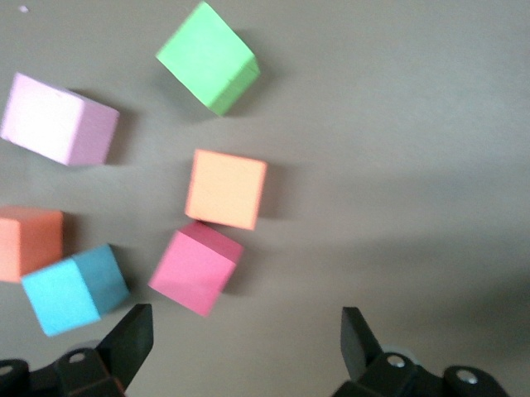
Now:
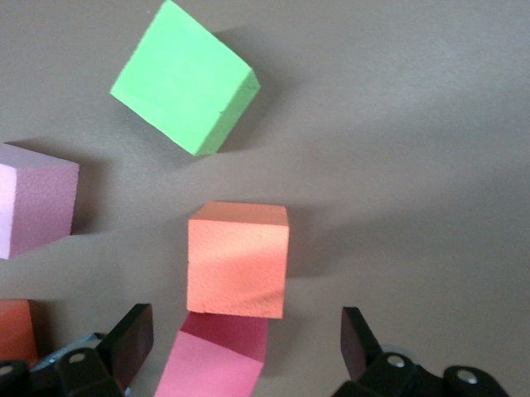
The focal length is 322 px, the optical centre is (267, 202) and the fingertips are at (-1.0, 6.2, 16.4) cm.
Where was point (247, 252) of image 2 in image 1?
[233, 178]
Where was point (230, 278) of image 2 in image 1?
[219, 195]
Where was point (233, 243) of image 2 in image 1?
[225, 171]
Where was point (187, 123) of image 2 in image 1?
[205, 85]
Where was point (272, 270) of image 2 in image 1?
[249, 192]
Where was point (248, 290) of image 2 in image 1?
[230, 205]
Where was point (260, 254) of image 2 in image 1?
[242, 180]
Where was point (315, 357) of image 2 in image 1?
[275, 284]
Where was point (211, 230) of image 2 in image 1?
[212, 160]
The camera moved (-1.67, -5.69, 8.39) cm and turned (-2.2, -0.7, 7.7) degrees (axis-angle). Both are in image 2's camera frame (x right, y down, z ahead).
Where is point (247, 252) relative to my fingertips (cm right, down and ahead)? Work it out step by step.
In image 1: (233, 178)
Lens distortion: small
Without the rotation = (233, 178) rotated by (2.2, 0.7, -7.7) degrees = (233, 170)
Disparity in y = 170 − 252 = -82 px
Pixels from centre = 170 − 202 = -32 px
Depth = (focal length × move down − pixels from centre × move ahead) ÷ disparity = (322 × (-5.69) − (-32) × 8.39) ÷ (-82) = (-1832.18 − (-268.48)) ÷ (-82) = -1563.7 ÷ (-82) = 19.1 cm
Right of the camera = (x − centre x) × depth ÷ focal length = (247 − 267) × 19.1 ÷ 322 = -1.2 cm
Down from the camera = (y − centre y) × depth ÷ focal length = (252 − 202) × 19.1 ÷ 322 = 3.0 cm
Offset = (right, down, depth) − fingertips = (-1.2, 3.0, 19.1) − (-1.0, 6.2, 16.4) = (-0.2, -3.2, 2.7) cm
Between the fingers? no
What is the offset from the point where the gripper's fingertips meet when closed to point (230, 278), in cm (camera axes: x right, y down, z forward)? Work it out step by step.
In image 1: (219, 195)
Lens distortion: small
Without the rotation = (219, 195) rotated by (2.2, 0.7, -7.7) degrees = (222, 189)
Disparity in y = 189 − 278 = -89 px
Pixels from centre = 189 − 202 = -13 px
Depth = (focal length × move down − pixels from centre × move ahead) ÷ disparity = (322 × (-5.69) − (-13) × 8.39) ÷ (-89) = (-1832.18 − (-109.07)) ÷ (-89) = -1723.11 ÷ (-89) = 19.4 cm
Right of the camera = (x − centre x) × depth ÷ focal length = (230 − 267) × 19.4 ÷ 322 = -2.2 cm
Down from the camera = (y − centre y) × depth ÷ focal length = (278 − 202) × 19.4 ÷ 322 = 4.6 cm
Offset = (right, down, depth) − fingertips = (-2.2, 4.6, 19.4) − (-1.0, 6.2, 16.4) = (-1.2, -1.6, 3.0) cm
Between the fingers? no
